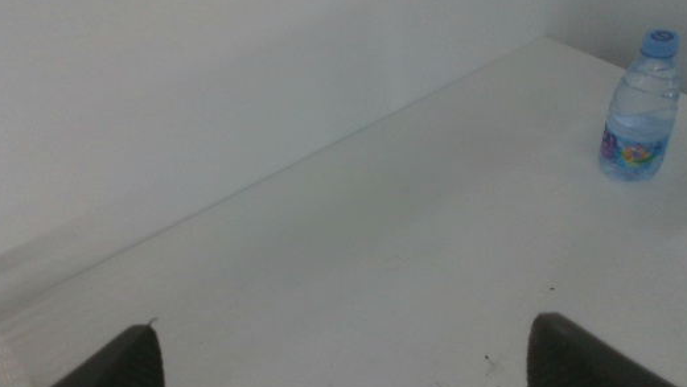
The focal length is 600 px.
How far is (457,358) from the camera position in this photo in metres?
0.53

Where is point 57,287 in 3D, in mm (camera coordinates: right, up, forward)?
(-326, -107, 674)

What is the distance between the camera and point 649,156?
0.63m

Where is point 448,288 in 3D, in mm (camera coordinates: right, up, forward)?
(103, -93, 586)

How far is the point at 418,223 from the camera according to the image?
65.9 centimetres

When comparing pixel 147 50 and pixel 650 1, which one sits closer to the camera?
pixel 147 50

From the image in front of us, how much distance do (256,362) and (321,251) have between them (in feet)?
0.48

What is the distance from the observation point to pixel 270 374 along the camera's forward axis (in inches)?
21.43

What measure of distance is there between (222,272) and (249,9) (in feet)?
0.93

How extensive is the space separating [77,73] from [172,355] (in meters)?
0.29

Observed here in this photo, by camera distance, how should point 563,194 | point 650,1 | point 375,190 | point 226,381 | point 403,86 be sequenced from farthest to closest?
point 650,1, point 403,86, point 375,190, point 563,194, point 226,381

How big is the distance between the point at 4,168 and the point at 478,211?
0.48 metres

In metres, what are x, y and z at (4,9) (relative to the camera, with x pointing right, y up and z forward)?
(-0.285, 0.154, 0.502)

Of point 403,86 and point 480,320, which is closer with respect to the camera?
point 480,320

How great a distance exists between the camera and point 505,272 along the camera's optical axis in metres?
0.59

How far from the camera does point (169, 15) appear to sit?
1.929ft

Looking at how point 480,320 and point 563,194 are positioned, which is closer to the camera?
point 480,320

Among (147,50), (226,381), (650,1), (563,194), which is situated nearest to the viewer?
(226,381)

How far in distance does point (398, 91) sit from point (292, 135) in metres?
0.16

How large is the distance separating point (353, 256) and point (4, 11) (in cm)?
39.4

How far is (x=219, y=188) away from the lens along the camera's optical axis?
735 millimetres

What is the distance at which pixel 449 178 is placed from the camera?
70.5 centimetres

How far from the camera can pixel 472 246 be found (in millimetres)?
621
